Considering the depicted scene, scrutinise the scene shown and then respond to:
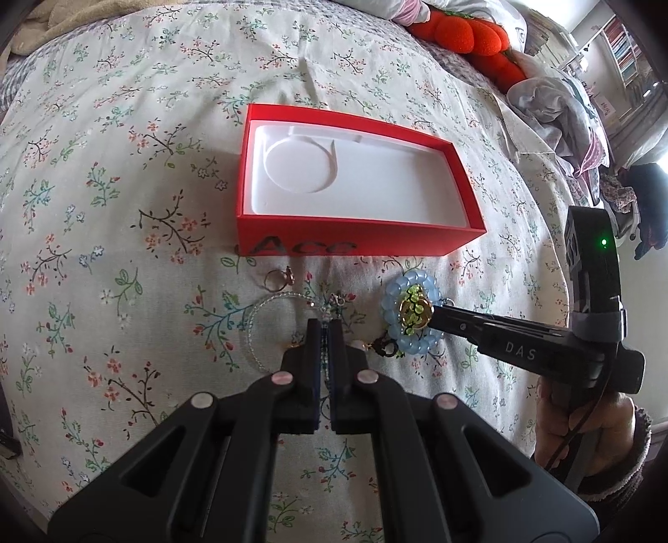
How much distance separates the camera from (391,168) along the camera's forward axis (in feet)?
0.613

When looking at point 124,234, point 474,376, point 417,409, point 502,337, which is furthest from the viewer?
point 474,376

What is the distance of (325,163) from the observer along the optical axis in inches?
6.83

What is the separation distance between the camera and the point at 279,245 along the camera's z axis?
0.523 feet

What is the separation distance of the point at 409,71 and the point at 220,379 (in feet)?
1.623

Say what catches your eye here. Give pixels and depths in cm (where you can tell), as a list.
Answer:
- thin beaded necklace [267, 311]
- open red box [359, 242]: 16.7 cm
- small ring [277, 280]
- blue bead bracelet [394, 292]

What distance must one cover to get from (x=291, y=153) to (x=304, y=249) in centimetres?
6.8

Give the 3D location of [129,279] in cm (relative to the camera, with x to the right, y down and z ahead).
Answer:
(-12.7, 1.0, 13.4)

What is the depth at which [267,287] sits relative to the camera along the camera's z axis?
0.556 ft

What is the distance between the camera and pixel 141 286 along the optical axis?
137 millimetres

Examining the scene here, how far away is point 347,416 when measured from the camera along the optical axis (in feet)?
0.212

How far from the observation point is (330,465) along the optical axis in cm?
13.5

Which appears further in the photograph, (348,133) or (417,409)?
(348,133)

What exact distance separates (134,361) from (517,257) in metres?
0.418

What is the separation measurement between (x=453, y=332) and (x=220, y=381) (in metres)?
0.158

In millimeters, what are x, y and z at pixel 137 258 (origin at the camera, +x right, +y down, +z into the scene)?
(-123, -3, 138)

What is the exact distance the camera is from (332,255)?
0.188 meters
